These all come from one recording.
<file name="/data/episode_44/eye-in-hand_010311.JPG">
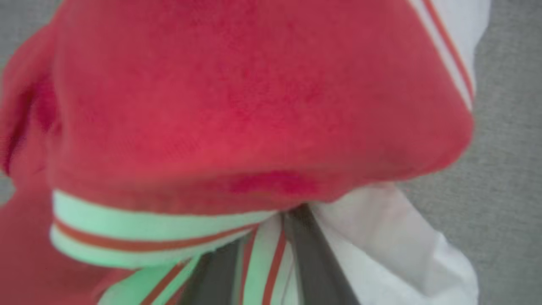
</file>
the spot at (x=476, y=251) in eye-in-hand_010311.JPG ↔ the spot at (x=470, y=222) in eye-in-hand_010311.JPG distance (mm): 15
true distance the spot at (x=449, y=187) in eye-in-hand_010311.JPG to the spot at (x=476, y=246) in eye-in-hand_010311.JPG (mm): 32
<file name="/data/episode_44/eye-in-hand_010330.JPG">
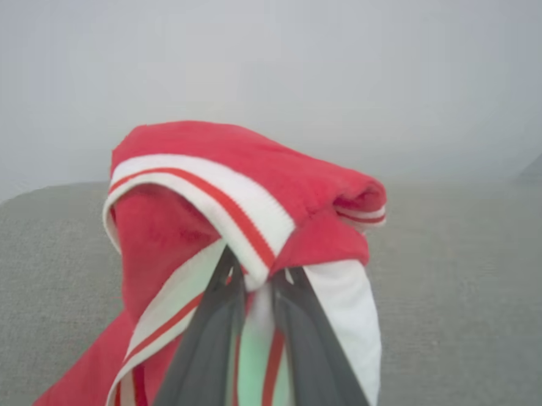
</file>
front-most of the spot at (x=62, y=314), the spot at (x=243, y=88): spot at (x=62, y=314)
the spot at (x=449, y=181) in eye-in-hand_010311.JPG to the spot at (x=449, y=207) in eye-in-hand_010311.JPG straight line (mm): 12
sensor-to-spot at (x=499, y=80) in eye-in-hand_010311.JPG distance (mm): 81
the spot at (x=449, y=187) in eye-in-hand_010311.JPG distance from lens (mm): 85
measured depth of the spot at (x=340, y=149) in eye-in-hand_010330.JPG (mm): 534
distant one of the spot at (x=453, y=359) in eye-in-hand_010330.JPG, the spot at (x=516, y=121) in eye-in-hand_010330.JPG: spot at (x=516, y=121) in eye-in-hand_010330.JPG
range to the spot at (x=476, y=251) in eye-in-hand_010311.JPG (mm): 88
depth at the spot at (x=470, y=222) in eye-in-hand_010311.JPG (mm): 87
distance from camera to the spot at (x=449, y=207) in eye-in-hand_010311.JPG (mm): 86
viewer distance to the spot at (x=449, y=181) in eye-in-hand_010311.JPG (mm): 85
